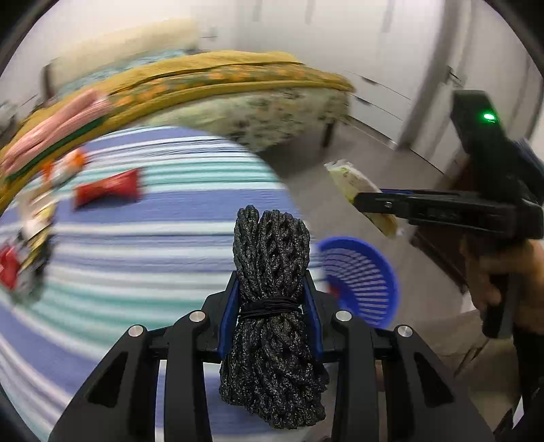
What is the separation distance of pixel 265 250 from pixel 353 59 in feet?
6.675

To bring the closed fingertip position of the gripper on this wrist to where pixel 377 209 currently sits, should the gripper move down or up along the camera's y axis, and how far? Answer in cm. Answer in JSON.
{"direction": "up", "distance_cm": 5.0}

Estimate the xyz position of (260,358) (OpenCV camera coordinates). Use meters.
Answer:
(-0.005, 0.057, 0.077)

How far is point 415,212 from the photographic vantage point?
0.379ft

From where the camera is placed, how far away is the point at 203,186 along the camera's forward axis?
0.253 meters

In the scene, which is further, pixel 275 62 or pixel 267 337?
pixel 275 62

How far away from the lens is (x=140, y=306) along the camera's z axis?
14.8 cm

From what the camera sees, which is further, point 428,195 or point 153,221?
point 153,221

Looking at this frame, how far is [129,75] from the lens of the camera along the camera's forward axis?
58.4 centimetres

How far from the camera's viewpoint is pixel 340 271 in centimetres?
59.8

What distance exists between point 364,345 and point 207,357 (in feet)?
0.186

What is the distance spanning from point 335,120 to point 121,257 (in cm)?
123.7

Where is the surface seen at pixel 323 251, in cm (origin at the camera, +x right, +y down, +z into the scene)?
(13.1, 6.0, 51.4)

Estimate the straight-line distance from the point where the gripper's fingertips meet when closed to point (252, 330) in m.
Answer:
0.046

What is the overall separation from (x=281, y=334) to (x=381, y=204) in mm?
134

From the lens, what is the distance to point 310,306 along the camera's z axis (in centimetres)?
8.6

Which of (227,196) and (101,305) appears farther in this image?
(227,196)

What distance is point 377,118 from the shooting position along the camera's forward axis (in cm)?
148.1

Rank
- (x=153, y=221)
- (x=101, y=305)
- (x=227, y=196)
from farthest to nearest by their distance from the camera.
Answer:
(x=227, y=196), (x=153, y=221), (x=101, y=305)

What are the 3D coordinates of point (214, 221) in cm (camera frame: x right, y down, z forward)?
(-6.2, -0.7, 22.0)

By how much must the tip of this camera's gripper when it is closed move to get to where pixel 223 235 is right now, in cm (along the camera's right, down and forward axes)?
(-4.9, -2.6, 7.9)

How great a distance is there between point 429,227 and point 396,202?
0.902 m

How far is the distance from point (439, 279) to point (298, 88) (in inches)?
43.60

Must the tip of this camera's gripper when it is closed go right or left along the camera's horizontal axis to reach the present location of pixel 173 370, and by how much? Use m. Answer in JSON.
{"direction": "left", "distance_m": 0.030}

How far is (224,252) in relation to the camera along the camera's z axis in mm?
197

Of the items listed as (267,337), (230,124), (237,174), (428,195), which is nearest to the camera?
(267,337)

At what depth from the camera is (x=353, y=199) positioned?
0.186 metres
